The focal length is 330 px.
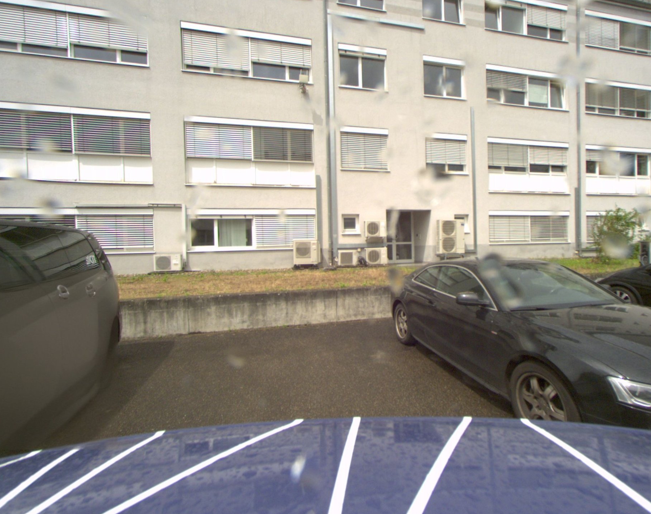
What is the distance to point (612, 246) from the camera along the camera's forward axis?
9528 mm

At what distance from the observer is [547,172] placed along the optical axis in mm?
15216

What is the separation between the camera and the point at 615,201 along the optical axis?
46.0 ft

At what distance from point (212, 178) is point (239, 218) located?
160cm

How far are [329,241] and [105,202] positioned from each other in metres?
7.07

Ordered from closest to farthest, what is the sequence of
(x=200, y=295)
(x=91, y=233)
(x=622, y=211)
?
(x=200, y=295) < (x=91, y=233) < (x=622, y=211)

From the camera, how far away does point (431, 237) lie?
12684mm

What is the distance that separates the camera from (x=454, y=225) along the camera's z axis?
39.8 feet

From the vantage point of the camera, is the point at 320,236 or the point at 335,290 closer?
the point at 335,290

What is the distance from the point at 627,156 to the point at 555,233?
5.54 m

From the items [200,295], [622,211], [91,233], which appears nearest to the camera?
[200,295]

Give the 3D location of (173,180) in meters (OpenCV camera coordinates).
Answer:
(-4.84, -2.46, 11.15)

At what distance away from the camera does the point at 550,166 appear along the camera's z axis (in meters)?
13.5

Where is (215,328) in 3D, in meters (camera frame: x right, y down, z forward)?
(-1.95, 1.29, 6.17)

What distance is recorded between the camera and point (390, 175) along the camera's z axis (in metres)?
12.2

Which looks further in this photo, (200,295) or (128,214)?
(128,214)

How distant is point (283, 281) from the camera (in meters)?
9.26

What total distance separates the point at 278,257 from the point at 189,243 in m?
2.96

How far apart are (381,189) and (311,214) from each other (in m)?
2.81

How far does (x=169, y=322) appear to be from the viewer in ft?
19.7

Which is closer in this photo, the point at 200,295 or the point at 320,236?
the point at 200,295

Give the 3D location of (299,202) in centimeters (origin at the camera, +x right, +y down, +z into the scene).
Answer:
(-85, -195, 1181)

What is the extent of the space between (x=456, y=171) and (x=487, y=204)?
2.43 metres
